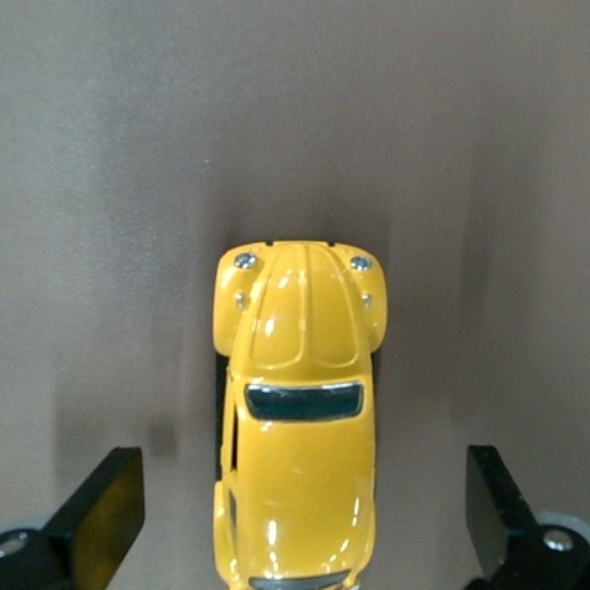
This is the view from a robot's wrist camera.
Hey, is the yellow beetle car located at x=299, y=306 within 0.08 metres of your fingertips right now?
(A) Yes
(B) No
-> (A) Yes
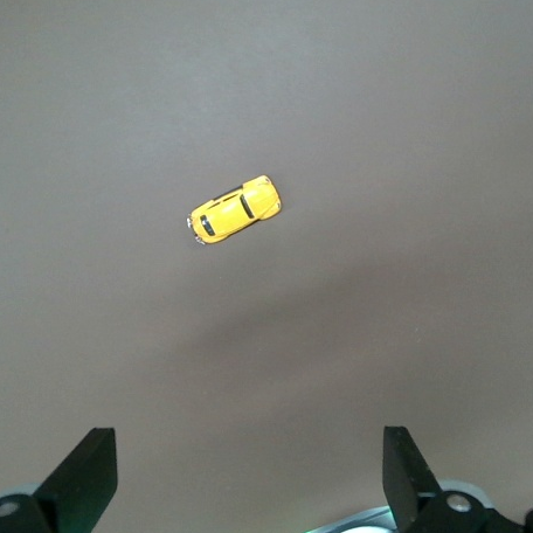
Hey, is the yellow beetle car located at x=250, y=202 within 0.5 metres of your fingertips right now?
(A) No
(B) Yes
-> (B) Yes
